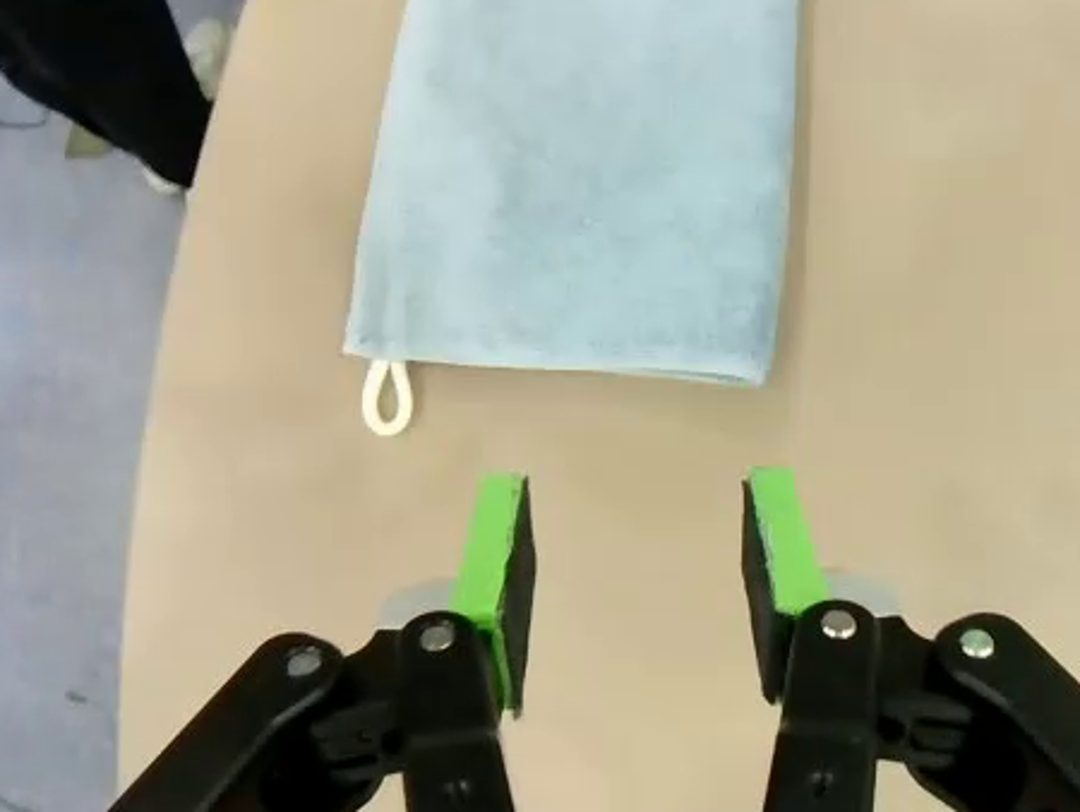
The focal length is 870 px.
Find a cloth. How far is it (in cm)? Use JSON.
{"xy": [579, 207], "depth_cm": 36.3}
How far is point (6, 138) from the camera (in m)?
1.39
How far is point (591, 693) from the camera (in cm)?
31.8
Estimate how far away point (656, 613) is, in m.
0.33
